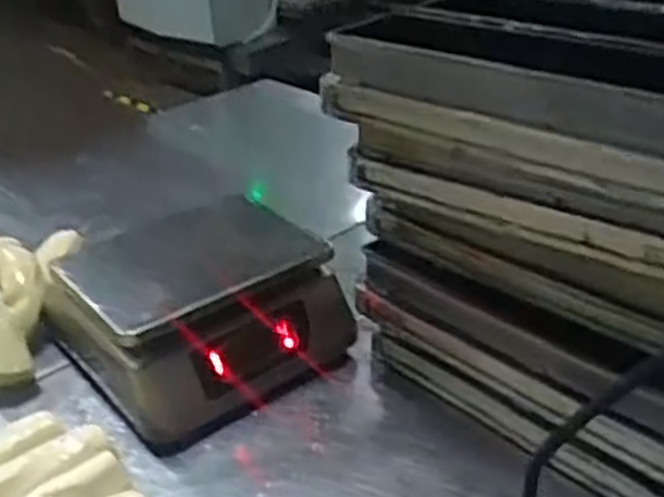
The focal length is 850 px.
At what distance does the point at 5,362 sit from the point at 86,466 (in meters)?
0.20

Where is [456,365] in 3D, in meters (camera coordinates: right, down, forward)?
(0.112, 0.104, 0.754)

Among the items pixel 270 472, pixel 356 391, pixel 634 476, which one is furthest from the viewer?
pixel 356 391

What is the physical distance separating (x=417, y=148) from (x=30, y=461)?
1.347 feet

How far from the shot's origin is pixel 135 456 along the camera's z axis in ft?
2.47

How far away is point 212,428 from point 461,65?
1.263ft

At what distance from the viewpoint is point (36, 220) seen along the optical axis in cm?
122.4

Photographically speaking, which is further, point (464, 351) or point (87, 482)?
point (464, 351)

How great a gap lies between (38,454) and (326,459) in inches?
9.28

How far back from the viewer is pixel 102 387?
0.83 meters

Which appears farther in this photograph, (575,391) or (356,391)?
(356,391)

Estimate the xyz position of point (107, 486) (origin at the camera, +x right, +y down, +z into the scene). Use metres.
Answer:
(-0.175, 0.186, 0.666)

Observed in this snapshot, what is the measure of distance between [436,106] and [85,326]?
394mm

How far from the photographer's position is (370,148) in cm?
76.5

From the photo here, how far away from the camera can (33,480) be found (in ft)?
2.23

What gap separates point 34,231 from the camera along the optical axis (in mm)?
1221

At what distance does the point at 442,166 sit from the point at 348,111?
0.10 m

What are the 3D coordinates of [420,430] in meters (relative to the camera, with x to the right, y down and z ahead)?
(0.080, 0.165, 0.767)

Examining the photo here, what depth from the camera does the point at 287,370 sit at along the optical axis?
0.80m

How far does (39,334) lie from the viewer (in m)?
0.97

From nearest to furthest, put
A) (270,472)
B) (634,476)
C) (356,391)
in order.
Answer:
(634,476), (270,472), (356,391)

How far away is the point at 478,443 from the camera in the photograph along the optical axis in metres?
0.74

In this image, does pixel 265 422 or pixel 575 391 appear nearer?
pixel 575 391
